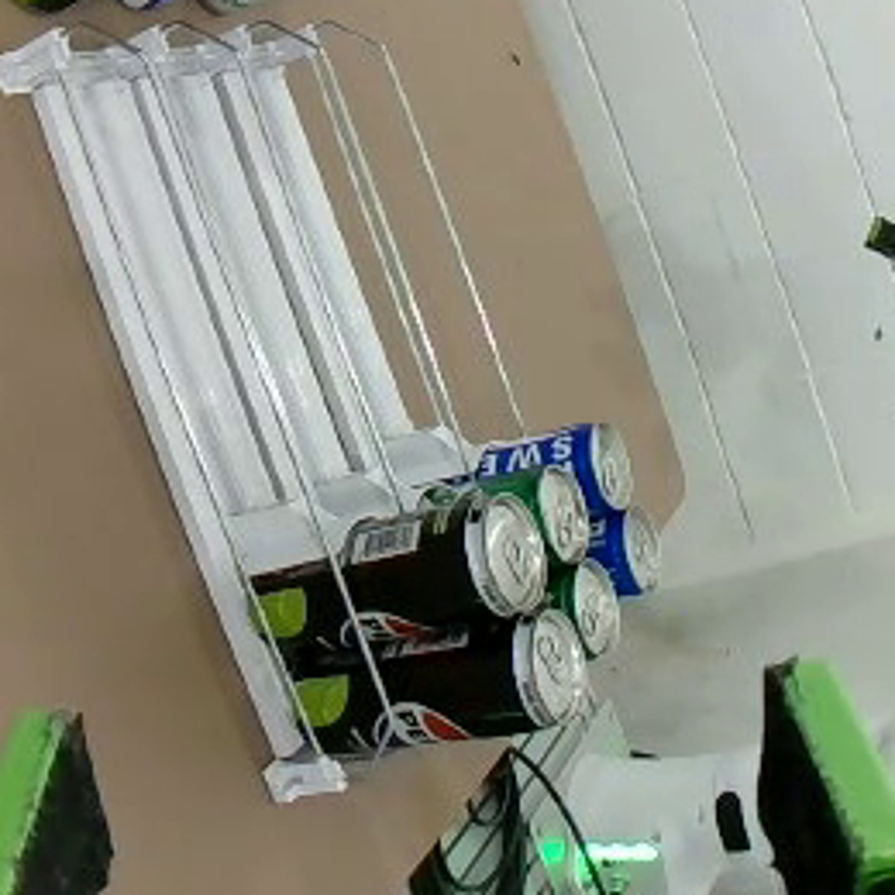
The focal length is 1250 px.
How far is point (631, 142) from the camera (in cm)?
222.2
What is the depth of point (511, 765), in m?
1.03
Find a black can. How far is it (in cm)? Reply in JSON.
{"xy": [504, 676], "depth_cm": 52.6}
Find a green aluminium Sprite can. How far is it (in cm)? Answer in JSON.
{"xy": [549, 487], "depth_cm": 60.7}
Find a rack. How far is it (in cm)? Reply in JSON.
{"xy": [242, 314], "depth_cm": 64.8}
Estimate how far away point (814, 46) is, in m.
2.06
